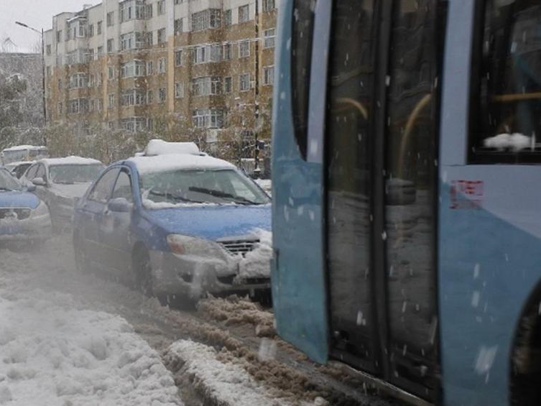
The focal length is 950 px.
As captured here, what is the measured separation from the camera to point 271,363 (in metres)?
7.32

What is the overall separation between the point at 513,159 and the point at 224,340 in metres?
4.12

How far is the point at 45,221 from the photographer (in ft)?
51.6

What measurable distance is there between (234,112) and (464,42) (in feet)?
156

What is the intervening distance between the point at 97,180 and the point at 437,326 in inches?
323

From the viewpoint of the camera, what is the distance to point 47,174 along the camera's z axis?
19.5 metres

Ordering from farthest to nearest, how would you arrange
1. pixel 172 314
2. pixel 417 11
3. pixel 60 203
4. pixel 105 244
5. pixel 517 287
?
pixel 60 203, pixel 105 244, pixel 172 314, pixel 417 11, pixel 517 287

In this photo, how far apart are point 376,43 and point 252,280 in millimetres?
4502

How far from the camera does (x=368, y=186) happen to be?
18.8 ft

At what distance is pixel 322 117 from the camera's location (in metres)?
6.26

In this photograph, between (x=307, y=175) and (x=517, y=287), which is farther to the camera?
(x=307, y=175)

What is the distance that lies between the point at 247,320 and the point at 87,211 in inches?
156

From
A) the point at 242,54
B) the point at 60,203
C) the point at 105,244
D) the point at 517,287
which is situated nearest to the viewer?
the point at 517,287

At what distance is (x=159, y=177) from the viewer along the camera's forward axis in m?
11.2

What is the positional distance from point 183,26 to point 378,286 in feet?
231

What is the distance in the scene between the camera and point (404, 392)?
5.45m

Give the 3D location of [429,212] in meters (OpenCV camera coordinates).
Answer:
(0.81, 0.05, 5.09)

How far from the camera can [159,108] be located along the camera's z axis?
76845mm

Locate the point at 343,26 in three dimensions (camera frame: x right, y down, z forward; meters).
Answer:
(0.43, -1.09, 6.09)

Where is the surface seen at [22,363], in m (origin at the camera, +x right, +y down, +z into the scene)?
(-1.78, 1.16, 6.61)

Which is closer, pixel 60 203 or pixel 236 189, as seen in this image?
pixel 236 189

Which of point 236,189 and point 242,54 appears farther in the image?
point 242,54

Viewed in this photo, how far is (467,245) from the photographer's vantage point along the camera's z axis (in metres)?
4.76
